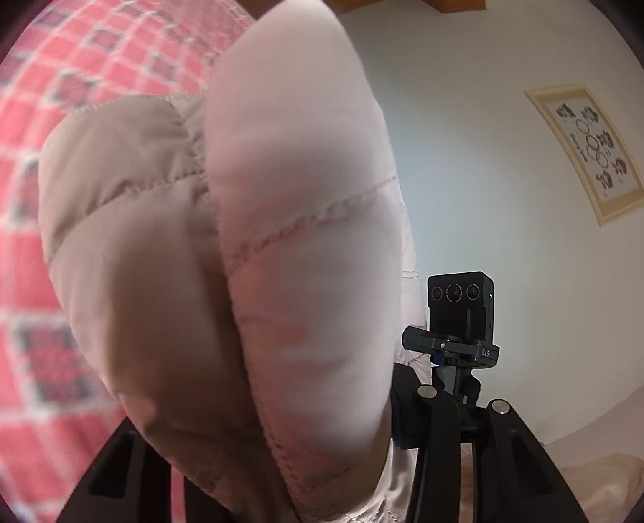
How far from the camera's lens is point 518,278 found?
1.01 meters

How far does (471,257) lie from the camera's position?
3.665ft

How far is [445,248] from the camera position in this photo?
3.866ft

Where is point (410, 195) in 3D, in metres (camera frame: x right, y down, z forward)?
(0.461, -0.352, 1.265)

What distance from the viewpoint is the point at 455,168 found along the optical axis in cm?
115.3

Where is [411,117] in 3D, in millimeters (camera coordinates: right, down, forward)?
(514, -846, 1265)

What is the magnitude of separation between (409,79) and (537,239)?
47.40 inches

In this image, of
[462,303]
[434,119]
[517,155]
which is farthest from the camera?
[434,119]

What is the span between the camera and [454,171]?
1.16m

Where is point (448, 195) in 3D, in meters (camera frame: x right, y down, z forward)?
(0.644, -0.344, 1.174)

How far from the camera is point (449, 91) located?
1.14m

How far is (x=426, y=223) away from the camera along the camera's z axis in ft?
4.01

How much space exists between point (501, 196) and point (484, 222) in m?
0.17

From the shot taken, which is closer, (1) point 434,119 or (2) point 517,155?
(2) point 517,155

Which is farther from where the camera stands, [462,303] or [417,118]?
[417,118]

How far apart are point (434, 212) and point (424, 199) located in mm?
85

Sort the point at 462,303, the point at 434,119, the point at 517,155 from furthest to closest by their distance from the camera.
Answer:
the point at 434,119, the point at 517,155, the point at 462,303

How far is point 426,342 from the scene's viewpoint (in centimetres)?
20.5

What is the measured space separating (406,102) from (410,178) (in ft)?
1.70

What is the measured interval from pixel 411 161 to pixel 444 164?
0.600 ft

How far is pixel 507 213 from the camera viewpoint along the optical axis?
1.03 meters

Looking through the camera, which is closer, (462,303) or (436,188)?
(462,303)

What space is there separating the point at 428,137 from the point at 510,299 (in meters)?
0.96
